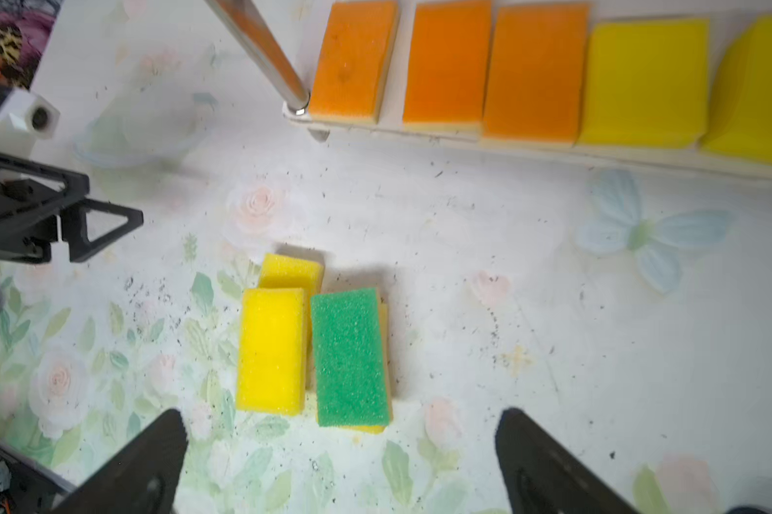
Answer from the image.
At what distance from the camera does the green-topped sponge seen at (350,355) appear?
12.4 inches
how far is the hand from the yellow sponge seen at (272,351) at the finger tips
10.1 inches
